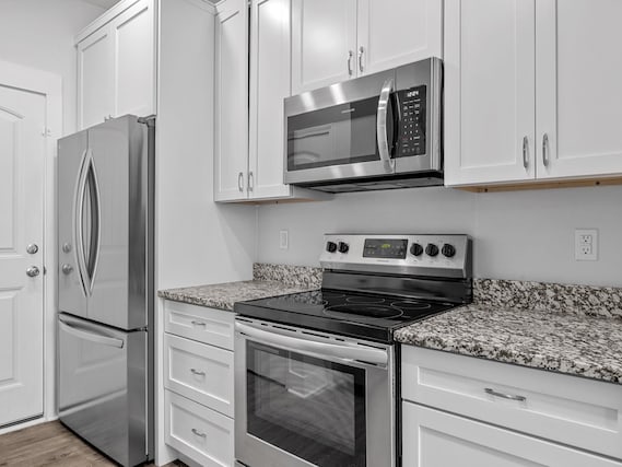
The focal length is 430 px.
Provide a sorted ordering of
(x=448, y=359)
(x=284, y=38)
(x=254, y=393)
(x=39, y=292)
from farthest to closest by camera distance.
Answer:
(x=39, y=292)
(x=284, y=38)
(x=254, y=393)
(x=448, y=359)

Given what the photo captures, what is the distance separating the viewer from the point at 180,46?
7.55 ft

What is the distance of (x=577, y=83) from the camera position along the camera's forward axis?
4.32ft

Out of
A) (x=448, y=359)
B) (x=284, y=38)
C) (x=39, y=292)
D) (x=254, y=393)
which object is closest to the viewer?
(x=448, y=359)

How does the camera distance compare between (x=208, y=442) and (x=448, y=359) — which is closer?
(x=448, y=359)

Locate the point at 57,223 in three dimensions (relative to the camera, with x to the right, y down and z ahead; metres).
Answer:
(-1.62, -0.06, 2.76)

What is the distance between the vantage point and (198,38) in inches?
93.6

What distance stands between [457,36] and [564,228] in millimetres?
815

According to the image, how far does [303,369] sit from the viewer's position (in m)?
1.59

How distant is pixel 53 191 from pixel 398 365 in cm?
249

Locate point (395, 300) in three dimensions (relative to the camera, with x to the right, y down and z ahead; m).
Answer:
(0.38, 0.30, 1.93)

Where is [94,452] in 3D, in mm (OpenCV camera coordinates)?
(-1167, 1179, 2332)

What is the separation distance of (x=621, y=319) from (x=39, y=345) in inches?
121

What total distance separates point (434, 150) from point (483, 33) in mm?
426

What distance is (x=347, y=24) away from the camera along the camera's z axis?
1882mm

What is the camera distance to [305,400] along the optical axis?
1.59 meters

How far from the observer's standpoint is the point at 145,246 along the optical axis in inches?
85.6

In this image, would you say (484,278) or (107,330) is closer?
(484,278)

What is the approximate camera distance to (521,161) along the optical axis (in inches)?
55.9

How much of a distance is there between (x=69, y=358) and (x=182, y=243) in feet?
3.43

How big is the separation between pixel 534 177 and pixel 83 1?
3039 millimetres

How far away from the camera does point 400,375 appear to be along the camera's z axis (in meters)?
1.34
